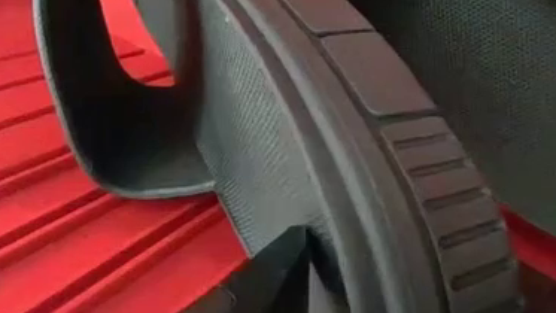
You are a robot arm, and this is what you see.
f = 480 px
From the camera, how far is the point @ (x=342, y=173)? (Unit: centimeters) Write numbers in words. eight centimetres
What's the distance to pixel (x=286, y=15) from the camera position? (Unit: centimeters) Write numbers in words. nine centimetres
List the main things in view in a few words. Black rubbery footwear, red ridged surface, dark gripper tip
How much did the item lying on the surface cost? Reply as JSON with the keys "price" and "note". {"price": null, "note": "The price can't be told from the photo."}
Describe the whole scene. A close-up shows dark, rubbery footwear with a wide curved strap and a thick sole with grooves along its edge. It rests on a bright red surface with raised parallel ridges. A black piece, likely the gripper's tip, pokes in from the bottom edge.
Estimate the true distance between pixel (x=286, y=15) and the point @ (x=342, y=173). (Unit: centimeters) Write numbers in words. three centimetres
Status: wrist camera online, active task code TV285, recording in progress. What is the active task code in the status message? The active task code is TV285.
